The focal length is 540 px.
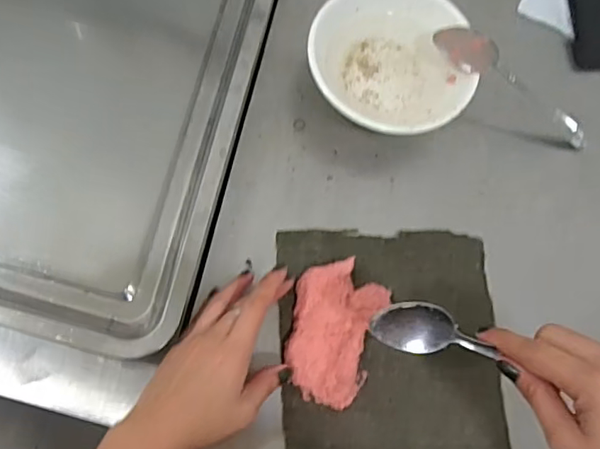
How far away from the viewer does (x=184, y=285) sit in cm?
40.9

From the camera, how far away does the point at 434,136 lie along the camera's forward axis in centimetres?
53.2

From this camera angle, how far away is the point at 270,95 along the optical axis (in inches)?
20.31

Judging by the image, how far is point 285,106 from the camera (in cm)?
51.6

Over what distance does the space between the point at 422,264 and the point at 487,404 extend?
123 millimetres

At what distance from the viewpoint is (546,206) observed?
528mm

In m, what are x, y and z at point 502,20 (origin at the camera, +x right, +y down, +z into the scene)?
(0.193, -0.200, 0.594)

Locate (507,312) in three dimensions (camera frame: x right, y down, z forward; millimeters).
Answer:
(168, 75, 488)

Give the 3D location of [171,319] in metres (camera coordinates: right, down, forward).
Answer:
(-0.097, 0.072, 0.395)

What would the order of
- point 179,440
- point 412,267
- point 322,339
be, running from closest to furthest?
point 179,440 < point 322,339 < point 412,267

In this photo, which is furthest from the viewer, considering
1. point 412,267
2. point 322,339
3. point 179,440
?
point 412,267

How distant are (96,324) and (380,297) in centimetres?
23.6

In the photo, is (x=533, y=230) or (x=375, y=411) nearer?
(x=375, y=411)

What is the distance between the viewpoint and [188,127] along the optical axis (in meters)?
0.49

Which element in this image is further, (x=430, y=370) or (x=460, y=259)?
(x=460, y=259)

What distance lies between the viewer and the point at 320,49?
494mm

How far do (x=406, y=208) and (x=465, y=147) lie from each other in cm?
8.4

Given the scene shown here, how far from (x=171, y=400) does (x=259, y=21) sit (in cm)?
32.5

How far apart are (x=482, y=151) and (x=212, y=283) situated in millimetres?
279

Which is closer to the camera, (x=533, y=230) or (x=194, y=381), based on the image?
(x=194, y=381)

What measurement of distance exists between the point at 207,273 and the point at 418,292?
0.590 feet

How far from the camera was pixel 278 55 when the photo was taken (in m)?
0.53

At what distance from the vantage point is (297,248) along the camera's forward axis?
0.48 metres
